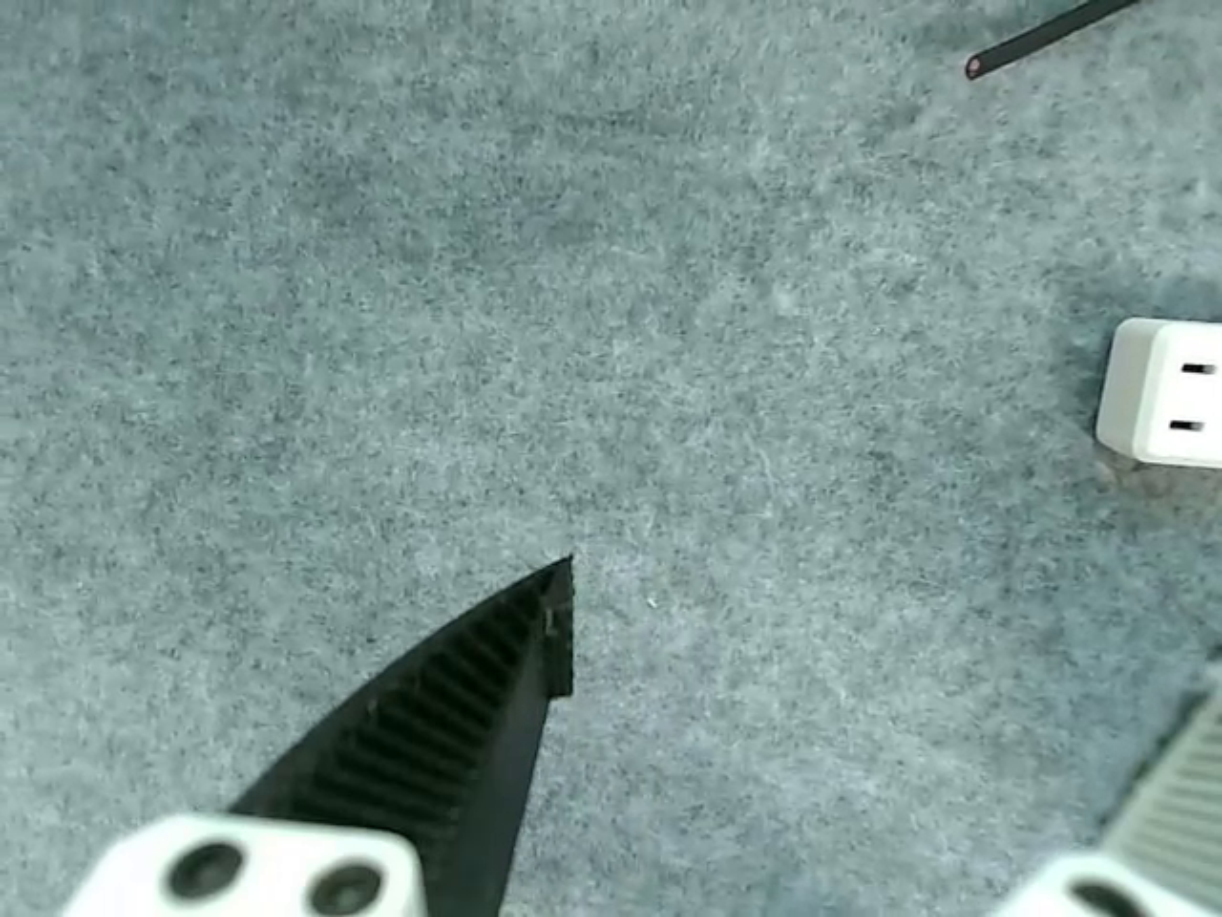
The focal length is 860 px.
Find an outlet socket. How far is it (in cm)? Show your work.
Position in the image: (1165, 390)
Edge pixels: (1156, 463), (1166, 320)
Span in pixels = √((1166 − 1156)² + (463 − 320)²) = 143 px
Actual span ≈ 2.9 cm
Distance from the camera = focal length × actual span ÷ span in pixels = 860 × 2.9 ÷ 143 = 17.4 cm
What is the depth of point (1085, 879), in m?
0.066
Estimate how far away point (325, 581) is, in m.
0.233
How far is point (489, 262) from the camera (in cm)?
21.5
